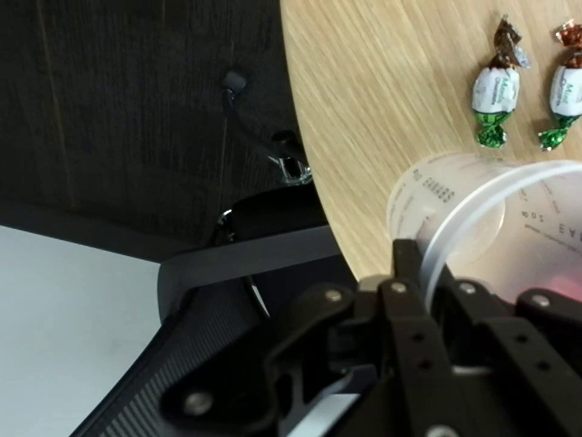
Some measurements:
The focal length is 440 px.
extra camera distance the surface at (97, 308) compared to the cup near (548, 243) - 97.1 centimetres
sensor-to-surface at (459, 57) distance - 21.5 centimetres
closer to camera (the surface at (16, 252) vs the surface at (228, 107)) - the surface at (228, 107)
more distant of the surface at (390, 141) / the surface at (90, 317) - the surface at (90, 317)
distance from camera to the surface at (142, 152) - 121.4 centimetres
